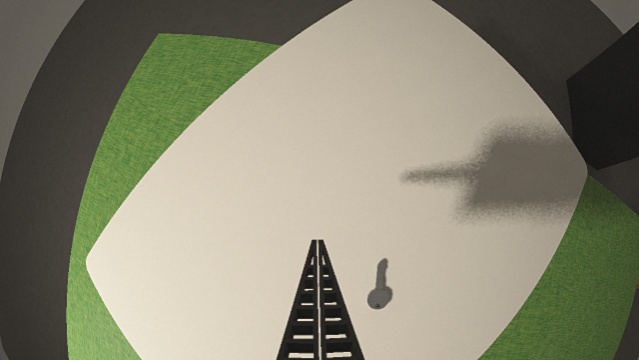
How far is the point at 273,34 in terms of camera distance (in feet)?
4.408

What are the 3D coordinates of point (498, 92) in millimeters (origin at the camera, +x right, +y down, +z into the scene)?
(210, -102, 229)

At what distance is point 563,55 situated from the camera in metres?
1.260

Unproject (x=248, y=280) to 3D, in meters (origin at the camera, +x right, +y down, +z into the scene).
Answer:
(-0.064, 0.090, 0.206)

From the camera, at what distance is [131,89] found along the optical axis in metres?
0.259

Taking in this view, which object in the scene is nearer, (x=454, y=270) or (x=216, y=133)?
(x=454, y=270)

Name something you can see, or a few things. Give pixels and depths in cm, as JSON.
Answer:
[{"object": "key", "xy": [378, 291], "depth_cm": 19.6}]

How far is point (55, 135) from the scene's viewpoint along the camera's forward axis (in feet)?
4.472

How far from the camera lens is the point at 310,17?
135.8 centimetres

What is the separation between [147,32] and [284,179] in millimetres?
2214

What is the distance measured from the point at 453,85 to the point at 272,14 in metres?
1.583

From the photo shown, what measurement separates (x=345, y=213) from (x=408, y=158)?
0.252 feet

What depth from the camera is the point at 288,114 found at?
0.765 ft

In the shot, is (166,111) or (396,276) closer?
(396,276)

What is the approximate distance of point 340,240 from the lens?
209 millimetres

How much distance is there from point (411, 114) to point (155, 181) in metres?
0.274

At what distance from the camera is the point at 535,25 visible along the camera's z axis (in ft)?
4.338

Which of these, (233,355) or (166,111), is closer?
(233,355)
